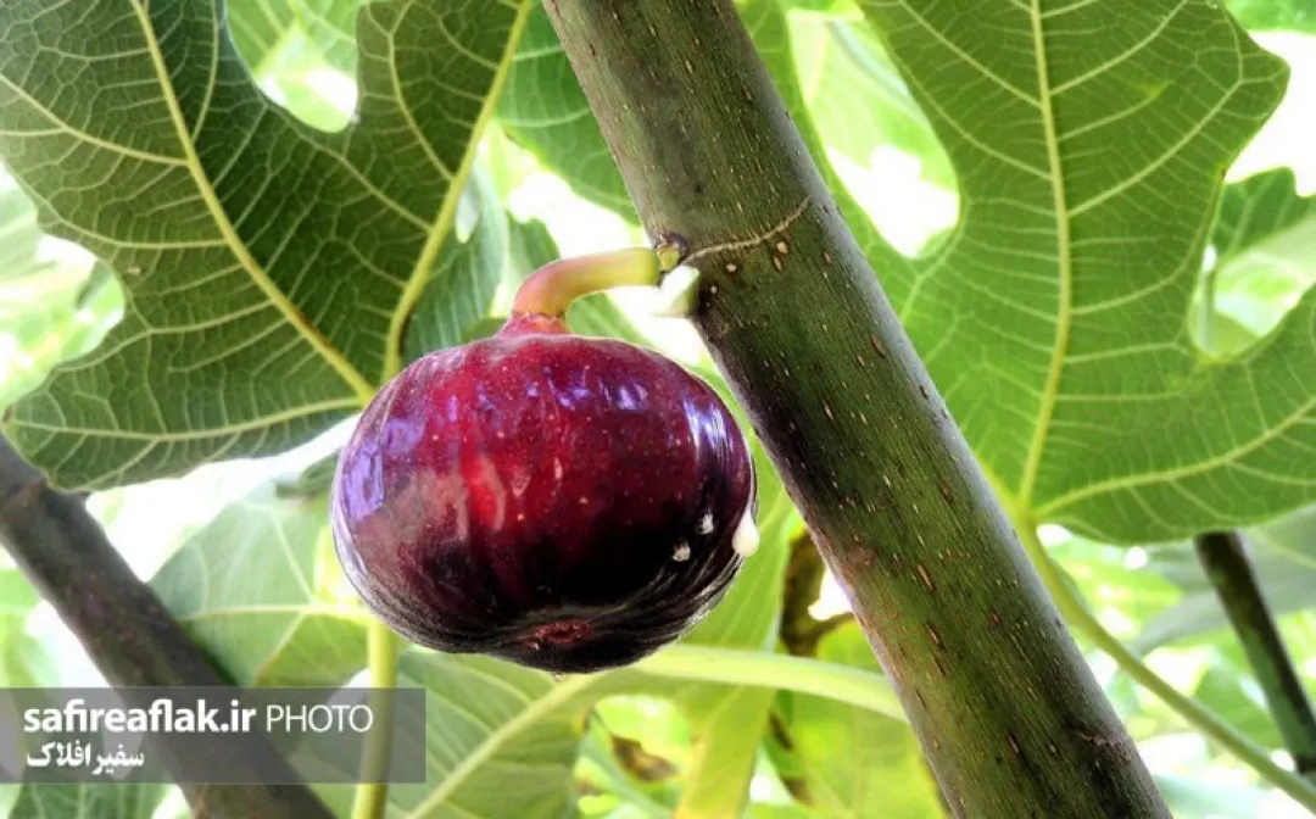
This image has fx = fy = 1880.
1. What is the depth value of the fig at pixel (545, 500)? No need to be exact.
~21cm.
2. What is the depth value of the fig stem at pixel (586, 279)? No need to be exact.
~23cm.
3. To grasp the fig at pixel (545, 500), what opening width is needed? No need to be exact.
~5cm.
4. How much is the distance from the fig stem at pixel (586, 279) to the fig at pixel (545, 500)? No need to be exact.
~3cm.
